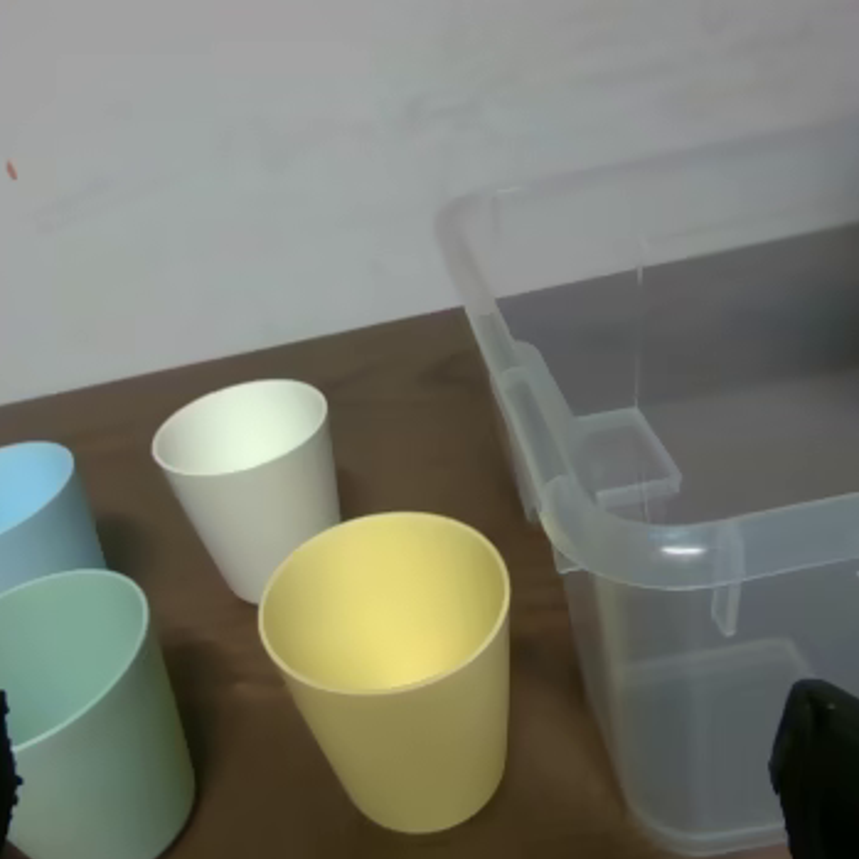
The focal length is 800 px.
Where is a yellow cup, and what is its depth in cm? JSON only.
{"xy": [385, 599], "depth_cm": 28.2}
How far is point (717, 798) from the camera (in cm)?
21.7
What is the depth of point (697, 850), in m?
0.234
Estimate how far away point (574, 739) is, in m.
0.276
